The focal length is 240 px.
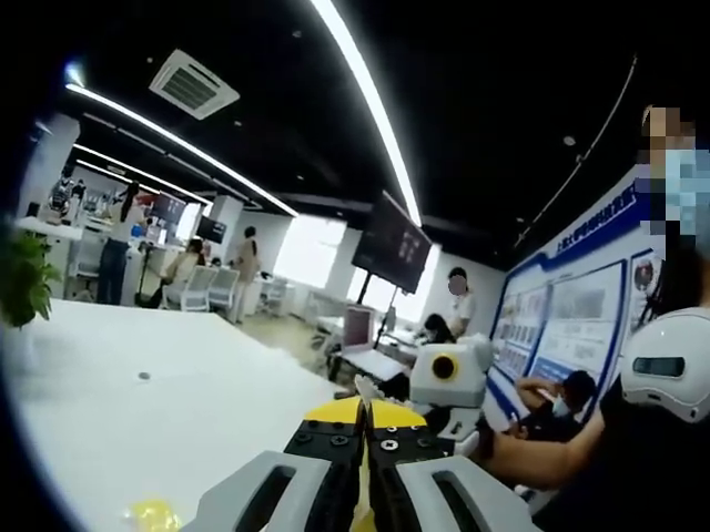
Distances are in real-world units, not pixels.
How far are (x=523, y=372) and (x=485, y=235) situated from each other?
240.3cm

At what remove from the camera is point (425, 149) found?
2.151 m

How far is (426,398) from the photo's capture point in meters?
0.217

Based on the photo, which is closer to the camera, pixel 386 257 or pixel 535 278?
pixel 386 257

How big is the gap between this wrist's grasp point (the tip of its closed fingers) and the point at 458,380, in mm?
121

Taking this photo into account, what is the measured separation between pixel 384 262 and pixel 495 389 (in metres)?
2.747

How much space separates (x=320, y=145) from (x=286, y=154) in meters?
0.684

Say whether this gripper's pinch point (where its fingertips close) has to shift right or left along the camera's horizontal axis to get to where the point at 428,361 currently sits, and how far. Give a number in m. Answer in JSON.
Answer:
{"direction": "right", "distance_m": 0.062}

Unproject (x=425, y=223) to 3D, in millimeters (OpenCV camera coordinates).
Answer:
(995, -1132, 3810)

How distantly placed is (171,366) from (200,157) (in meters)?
4.832

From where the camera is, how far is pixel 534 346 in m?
2.064

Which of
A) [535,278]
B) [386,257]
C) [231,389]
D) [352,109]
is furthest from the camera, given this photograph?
[535,278]

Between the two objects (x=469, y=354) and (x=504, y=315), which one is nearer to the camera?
(x=469, y=354)

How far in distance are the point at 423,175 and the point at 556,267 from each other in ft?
6.594

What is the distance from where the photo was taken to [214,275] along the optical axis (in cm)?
227.8

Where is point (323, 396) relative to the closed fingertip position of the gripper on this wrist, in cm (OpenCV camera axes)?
(-16.2, 35.1, 69.0)

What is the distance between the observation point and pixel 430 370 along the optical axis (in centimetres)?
21.3

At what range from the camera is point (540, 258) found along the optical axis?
262.1cm

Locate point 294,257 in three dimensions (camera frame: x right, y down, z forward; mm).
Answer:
(-1760, -782, 5505)

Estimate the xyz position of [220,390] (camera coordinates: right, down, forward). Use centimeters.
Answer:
(-44.3, 30.4, 56.2)

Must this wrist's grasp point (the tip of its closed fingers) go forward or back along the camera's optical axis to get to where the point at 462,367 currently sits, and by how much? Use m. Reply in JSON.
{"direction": "forward", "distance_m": 0.076}

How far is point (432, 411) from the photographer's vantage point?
217 millimetres

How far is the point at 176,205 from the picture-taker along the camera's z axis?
236.7 cm

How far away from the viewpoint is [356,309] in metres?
1.150

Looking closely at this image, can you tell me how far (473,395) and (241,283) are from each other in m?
3.775

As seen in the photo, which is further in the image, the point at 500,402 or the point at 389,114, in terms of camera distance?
the point at 500,402

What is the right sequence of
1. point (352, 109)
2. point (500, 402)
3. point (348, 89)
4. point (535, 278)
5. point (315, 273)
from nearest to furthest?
point (348, 89)
point (352, 109)
point (500, 402)
point (535, 278)
point (315, 273)
